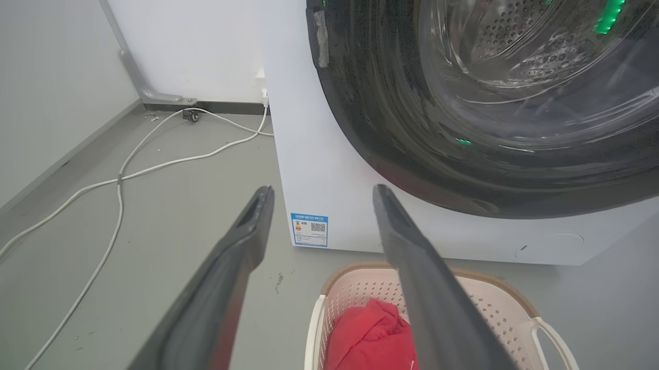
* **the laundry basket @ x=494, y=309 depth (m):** 0.381
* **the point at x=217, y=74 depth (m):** 0.949
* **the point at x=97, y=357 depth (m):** 0.427
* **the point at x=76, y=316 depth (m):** 0.478
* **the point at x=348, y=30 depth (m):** 0.218
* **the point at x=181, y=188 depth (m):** 0.742
